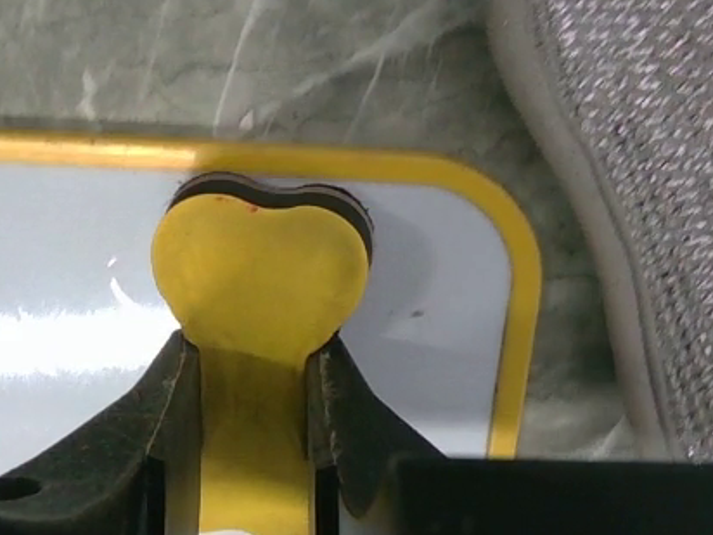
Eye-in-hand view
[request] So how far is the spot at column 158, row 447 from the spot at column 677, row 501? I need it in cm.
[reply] 6.7 centimeters
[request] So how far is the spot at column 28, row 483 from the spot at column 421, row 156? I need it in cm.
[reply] 9.3 centimeters
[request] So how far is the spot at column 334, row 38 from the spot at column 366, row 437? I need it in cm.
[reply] 7.6 centimeters
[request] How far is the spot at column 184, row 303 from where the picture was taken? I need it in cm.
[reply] 12.6 centimeters
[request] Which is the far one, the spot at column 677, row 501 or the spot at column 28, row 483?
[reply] The spot at column 28, row 483
